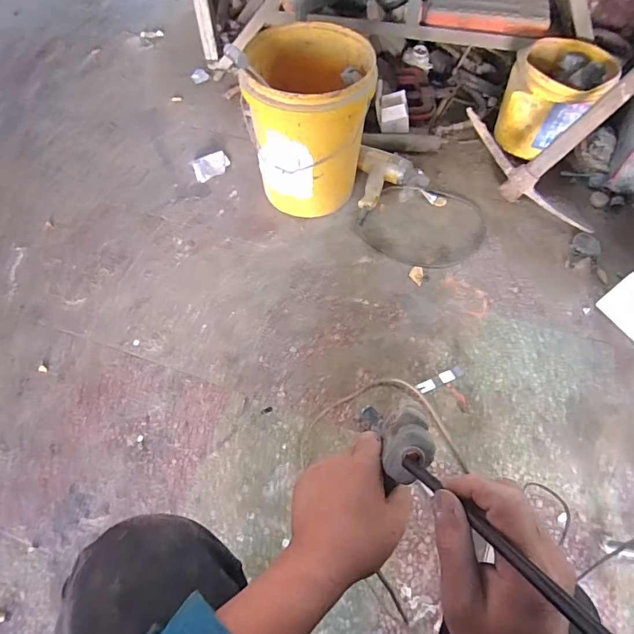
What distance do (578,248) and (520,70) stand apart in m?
0.56

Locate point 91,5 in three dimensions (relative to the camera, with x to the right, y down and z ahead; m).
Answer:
(-0.976, -1.349, 1.785)

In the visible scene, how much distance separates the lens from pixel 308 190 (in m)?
1.08

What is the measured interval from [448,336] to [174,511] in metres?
0.70

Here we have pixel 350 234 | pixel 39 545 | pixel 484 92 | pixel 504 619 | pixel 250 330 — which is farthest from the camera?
pixel 484 92

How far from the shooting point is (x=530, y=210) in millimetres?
1196

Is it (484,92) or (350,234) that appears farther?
(484,92)

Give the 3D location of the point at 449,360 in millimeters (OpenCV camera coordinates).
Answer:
(307, 100, 944)

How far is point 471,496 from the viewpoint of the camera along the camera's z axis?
28.8 centimetres

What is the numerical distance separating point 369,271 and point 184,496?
68.2 cm

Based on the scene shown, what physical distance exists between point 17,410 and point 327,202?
0.89 meters

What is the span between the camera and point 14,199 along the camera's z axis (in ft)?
3.89

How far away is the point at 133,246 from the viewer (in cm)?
111.0

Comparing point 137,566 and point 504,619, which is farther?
point 137,566

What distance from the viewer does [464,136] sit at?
4.498 feet

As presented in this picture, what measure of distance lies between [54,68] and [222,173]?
0.95 m

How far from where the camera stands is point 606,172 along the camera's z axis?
1.21 meters

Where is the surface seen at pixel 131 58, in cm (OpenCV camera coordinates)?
(-72.3, -100.9, 160.5)

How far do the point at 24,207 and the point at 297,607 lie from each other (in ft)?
4.29

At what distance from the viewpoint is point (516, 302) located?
3.380 feet

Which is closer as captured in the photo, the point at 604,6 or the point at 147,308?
the point at 147,308

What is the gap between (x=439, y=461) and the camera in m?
0.82

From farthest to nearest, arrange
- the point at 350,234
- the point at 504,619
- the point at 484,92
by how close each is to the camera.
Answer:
the point at 484,92 > the point at 350,234 > the point at 504,619
